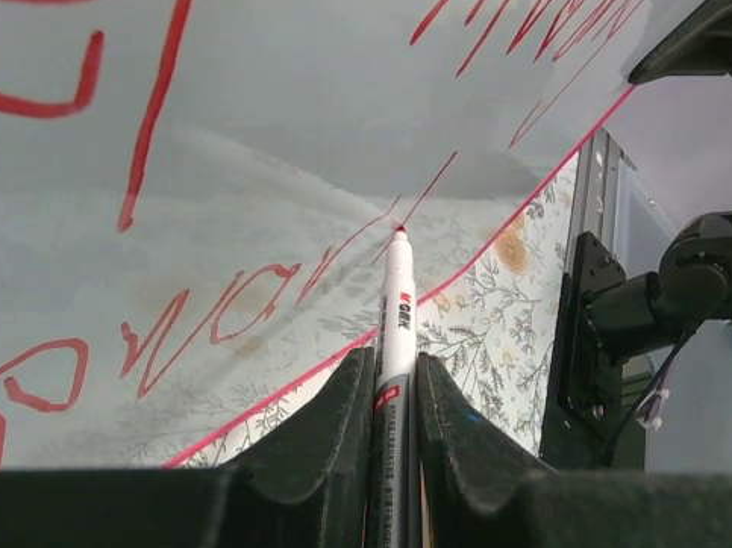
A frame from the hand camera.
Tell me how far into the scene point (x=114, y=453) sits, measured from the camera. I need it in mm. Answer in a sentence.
In camera coordinates, point (x=114, y=453) has a depth of 173 millimetres.

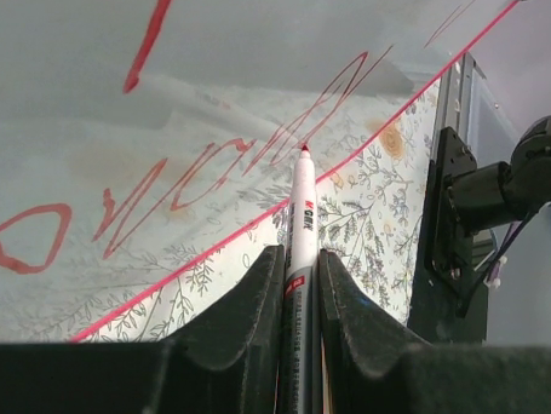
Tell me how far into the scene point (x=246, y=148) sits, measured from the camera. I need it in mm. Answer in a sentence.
In camera coordinates, point (x=246, y=148) has a depth of 134 millimetres.

